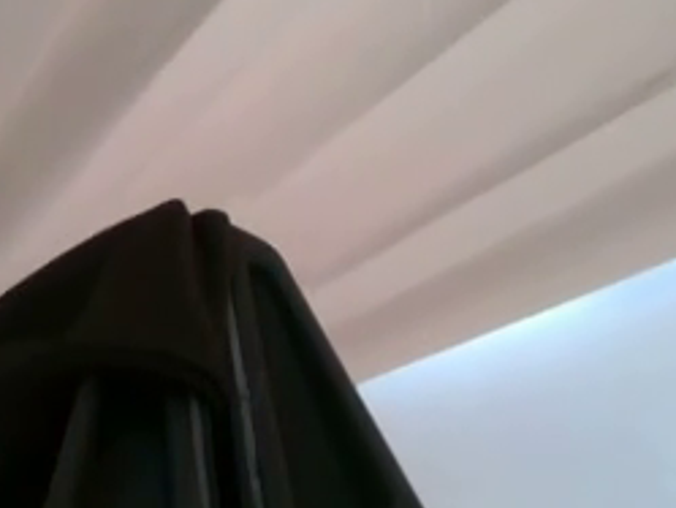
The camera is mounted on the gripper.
- Between point [454, 414] and point [636, 169], which is further from where the shot was taken?
(A) point [454, 414] (B) point [636, 169]
- A
- what is distance of point [547, 474] to the camera
(A) 108.9 centimetres (B) 63.7 centimetres
- A
- Could you work out the distance between point [443, 224] and point [547, 474]?
(A) 51.6 centimetres (B) 32.6 centimetres
- B
- Please report the distance between the lens and point [443, 224].
(A) 100.2 centimetres (B) 56.7 centimetres
- A
